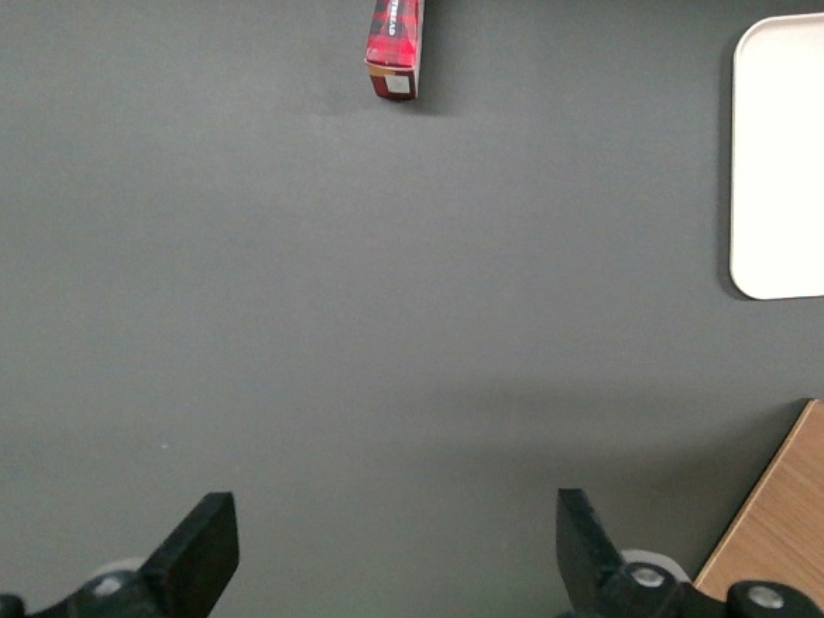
the box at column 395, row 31 distance (gripper tips): 38.1 cm
